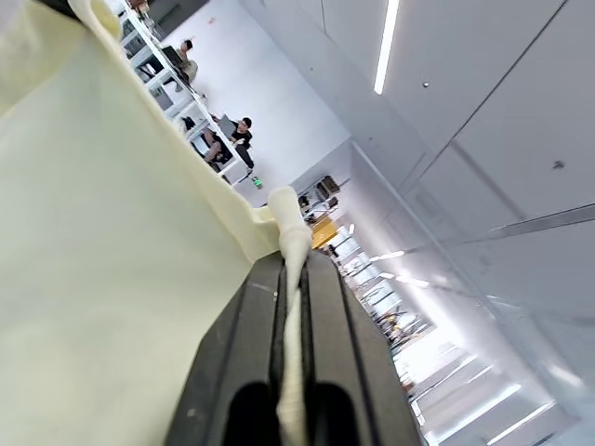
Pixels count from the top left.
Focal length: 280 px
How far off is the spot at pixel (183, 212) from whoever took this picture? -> About 11.7 centimetres.
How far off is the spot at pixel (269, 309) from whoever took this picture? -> About 6.5 centimetres.
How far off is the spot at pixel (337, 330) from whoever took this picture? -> About 6.1 centimetres.
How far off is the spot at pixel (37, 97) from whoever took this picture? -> About 16.2 centimetres.
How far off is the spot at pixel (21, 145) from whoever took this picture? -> About 15.7 centimetres.
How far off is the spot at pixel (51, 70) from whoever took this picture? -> About 16.3 centimetres.
